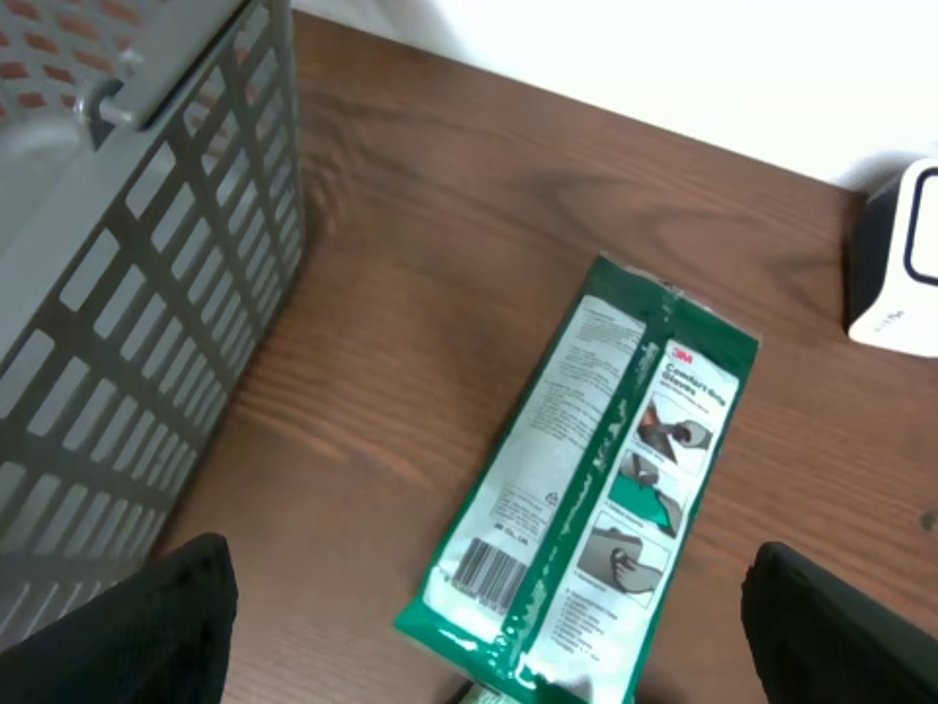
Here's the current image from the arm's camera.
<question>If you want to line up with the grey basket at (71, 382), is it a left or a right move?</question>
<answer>Going by the photo, left.</answer>
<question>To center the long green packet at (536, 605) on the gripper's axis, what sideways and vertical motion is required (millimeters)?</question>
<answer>Aligning the claw with the long green packet at (536, 605) in the gripper's frame takes 24 mm right and 216 mm down.</answer>
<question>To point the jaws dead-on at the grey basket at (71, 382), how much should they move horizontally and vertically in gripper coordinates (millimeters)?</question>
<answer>Aligning the claw with the grey basket at (71, 382) in the end effector's frame takes 135 mm left and 25 mm down.</answer>
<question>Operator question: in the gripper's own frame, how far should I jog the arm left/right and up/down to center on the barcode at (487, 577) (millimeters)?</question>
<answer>The sideways and vertical offset from the gripper's axis to the barcode at (487, 577) is 4 mm left and 203 mm down.</answer>
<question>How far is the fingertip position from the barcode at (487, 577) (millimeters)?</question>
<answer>284 mm away.</answer>
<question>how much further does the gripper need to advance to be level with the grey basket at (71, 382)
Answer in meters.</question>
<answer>Around 0.105 m to go.</answer>
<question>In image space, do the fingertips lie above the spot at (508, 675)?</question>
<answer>Yes.</answer>
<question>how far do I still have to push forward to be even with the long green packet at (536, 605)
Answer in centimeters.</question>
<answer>The long green packet at (536, 605) is 19.0 cm ahead.</answer>
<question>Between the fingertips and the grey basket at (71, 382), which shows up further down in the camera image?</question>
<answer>The fingertips are further down in the camera image.</answer>
